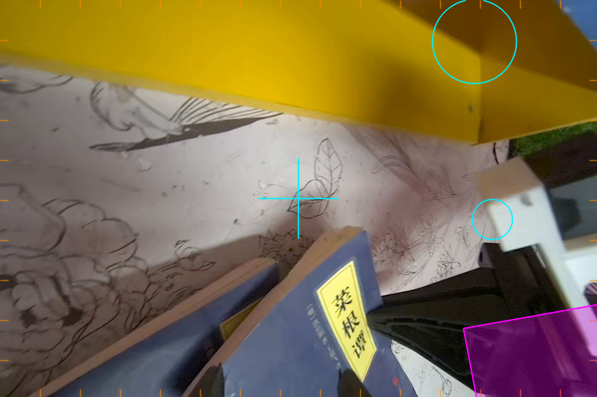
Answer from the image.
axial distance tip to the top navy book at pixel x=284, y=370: 1.7 inches
